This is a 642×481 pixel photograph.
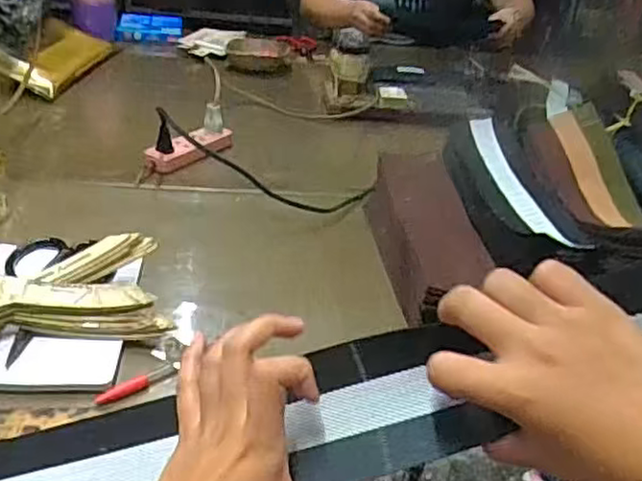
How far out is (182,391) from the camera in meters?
0.379

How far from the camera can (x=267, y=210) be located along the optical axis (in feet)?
2.659

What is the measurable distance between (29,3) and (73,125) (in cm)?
27.3

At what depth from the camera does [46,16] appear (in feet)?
4.412

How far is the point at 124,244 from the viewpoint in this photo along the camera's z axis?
2.115ft

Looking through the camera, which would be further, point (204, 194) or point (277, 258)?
point (204, 194)

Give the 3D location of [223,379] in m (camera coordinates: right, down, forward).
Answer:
(-0.052, 0.074, 0.356)

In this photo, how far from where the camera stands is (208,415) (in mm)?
356

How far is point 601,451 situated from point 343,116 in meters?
0.929

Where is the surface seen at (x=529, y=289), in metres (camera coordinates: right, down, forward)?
(0.098, 0.023, 0.314)

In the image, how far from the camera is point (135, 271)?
0.681 m

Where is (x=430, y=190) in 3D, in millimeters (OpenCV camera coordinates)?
(126, -58, 771)

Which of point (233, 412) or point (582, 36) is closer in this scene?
point (233, 412)

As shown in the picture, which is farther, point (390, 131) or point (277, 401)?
point (390, 131)

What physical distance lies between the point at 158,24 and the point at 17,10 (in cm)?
32.0

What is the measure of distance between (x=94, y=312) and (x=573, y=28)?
2.015 meters

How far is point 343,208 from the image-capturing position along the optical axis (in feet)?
2.706

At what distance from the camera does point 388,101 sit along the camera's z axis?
117.8 centimetres

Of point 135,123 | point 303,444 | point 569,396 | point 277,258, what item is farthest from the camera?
point 135,123

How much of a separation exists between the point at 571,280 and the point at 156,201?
60.4cm

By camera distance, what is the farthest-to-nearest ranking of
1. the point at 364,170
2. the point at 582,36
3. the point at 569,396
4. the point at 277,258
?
the point at 582,36 > the point at 364,170 > the point at 277,258 > the point at 569,396

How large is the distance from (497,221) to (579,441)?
1.309ft

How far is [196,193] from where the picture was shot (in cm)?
84.9
